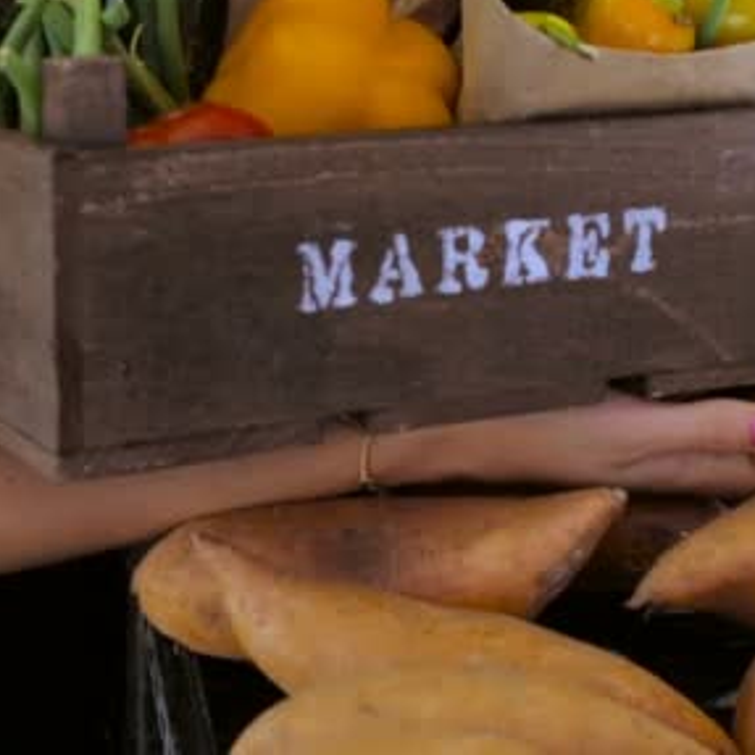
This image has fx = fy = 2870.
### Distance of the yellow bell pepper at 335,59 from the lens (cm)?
Roughly 114 centimeters.

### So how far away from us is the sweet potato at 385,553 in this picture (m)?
Roughly 1.13 meters.

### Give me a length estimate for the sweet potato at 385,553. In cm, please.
Roughly 19 centimeters.

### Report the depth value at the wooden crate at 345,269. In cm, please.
Roughly 111 centimeters.

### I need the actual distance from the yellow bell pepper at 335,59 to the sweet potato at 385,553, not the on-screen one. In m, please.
Roughly 0.20 meters.

